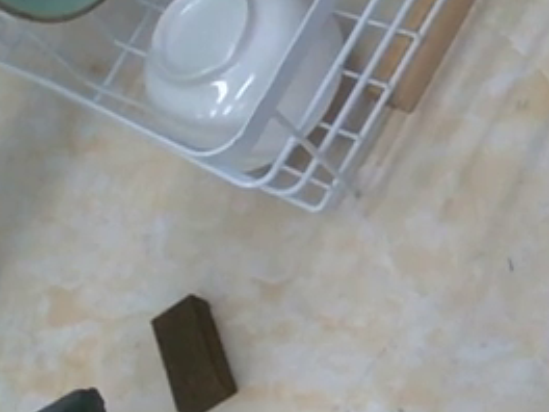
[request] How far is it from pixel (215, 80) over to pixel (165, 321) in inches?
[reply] 5.2 inches
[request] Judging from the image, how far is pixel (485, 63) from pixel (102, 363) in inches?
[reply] 10.6 inches
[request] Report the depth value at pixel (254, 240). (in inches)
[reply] 19.6 inches
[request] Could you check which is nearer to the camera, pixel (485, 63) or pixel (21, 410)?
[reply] Pixel (485, 63)
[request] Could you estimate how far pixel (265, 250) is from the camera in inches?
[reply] 19.3 inches
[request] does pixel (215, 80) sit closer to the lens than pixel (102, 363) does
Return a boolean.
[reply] True
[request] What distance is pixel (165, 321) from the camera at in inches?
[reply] 19.3 inches
